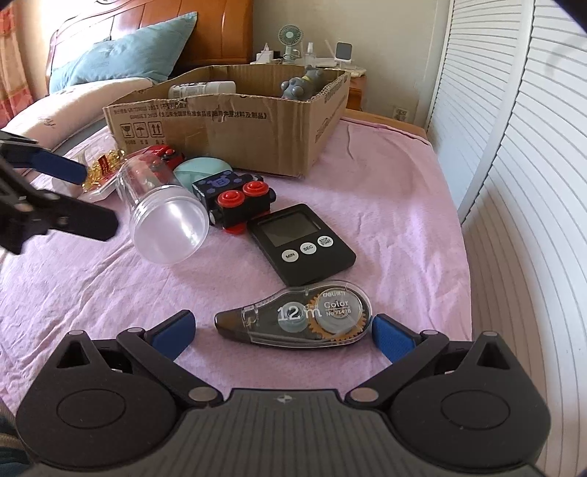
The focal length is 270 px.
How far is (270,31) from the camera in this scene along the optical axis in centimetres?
97.0

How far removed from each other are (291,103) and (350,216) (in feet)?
0.342

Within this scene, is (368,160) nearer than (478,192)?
Yes

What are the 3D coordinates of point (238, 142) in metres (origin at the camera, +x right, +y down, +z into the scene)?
(-0.042, -0.100, 0.234)

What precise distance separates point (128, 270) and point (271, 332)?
116mm

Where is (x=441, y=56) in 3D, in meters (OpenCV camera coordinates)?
(0.692, -0.865, 0.830)

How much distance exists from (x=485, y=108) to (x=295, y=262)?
2.360ft

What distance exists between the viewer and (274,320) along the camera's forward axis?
0.145 m

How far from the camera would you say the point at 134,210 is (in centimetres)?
15.4

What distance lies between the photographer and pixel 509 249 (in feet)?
1.120

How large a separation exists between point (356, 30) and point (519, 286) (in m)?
1.203

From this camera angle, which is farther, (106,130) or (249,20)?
(249,20)

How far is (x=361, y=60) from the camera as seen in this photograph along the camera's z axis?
3.274 ft

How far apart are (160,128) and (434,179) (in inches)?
12.02

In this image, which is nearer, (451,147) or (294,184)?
(294,184)

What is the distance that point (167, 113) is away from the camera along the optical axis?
23.0 cm

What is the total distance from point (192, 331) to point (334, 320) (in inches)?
2.99

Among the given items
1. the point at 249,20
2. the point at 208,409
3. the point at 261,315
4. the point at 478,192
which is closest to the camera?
the point at 208,409

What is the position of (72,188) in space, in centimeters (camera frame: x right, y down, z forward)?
(-22.2, -6.6, 21.8)

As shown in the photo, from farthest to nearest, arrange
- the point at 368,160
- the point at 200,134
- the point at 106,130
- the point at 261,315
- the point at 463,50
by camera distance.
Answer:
1. the point at 463,50
2. the point at 106,130
3. the point at 368,160
4. the point at 200,134
5. the point at 261,315

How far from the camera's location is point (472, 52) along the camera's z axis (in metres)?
0.527

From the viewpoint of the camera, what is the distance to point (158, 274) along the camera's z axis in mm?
175

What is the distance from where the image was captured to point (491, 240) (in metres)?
0.409
